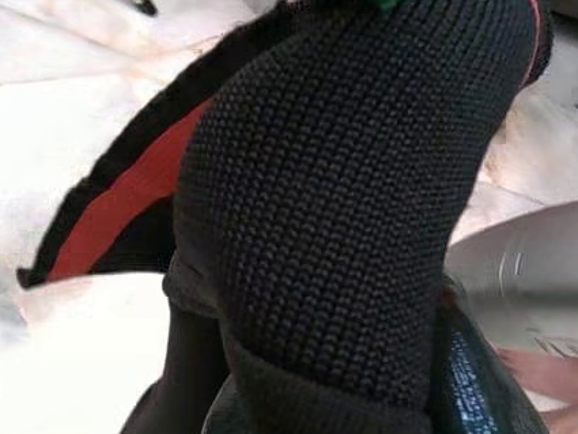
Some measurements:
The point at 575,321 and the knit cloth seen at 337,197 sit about 0.30 m from each other.
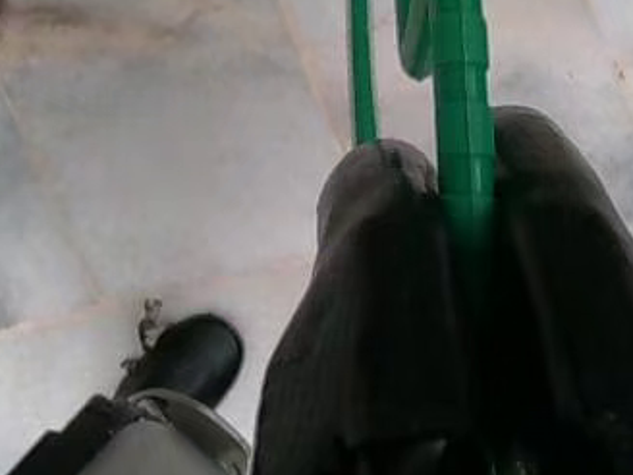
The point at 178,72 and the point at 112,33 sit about 0.06 m from each other.
